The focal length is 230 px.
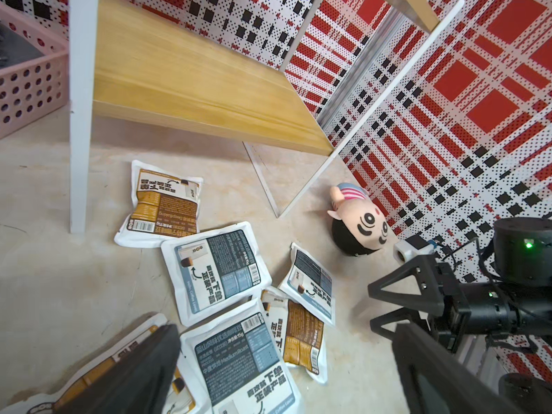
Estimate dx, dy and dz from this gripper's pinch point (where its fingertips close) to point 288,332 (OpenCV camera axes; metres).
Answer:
(0.012, 0.100, 0.201)

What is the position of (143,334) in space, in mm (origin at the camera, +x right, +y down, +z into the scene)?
(-127, 115, 231)

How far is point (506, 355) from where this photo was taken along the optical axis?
1.741 ft

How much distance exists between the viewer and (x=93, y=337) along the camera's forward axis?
8.84 inches

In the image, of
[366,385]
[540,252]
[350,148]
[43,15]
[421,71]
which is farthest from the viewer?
[350,148]

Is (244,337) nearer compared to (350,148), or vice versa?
(244,337)

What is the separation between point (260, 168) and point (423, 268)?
1.142 feet

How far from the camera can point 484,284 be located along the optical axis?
10.96 inches

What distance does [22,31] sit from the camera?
11.78 inches

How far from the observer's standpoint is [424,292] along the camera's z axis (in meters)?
0.266

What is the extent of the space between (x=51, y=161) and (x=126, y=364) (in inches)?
13.22

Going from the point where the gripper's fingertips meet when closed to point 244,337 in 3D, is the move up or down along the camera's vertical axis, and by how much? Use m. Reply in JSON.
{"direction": "down", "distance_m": 0.092}

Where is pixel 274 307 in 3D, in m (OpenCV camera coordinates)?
(-0.001, 0.127, 0.316)

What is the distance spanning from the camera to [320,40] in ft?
2.132

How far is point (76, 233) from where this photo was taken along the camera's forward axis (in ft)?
0.868

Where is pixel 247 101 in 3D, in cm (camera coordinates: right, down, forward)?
(-3.5, -12.4, 29.2)

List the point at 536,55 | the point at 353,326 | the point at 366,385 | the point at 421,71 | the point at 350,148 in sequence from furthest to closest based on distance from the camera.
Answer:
the point at 350,148 → the point at 421,71 → the point at 536,55 → the point at 353,326 → the point at 366,385

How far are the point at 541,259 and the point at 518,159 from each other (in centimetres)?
40.9

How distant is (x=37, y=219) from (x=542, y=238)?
1.721ft

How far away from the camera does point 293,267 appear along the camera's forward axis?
356 mm

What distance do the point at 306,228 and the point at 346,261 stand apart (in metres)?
0.104

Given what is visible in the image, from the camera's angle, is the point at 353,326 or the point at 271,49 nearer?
the point at 353,326

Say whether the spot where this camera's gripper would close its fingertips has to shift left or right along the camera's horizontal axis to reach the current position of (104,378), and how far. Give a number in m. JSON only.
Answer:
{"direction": "left", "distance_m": 0.053}

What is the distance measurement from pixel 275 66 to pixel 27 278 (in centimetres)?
66.3

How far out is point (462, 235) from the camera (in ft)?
1.916

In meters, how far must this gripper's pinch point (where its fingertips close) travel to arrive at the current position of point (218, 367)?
0.201
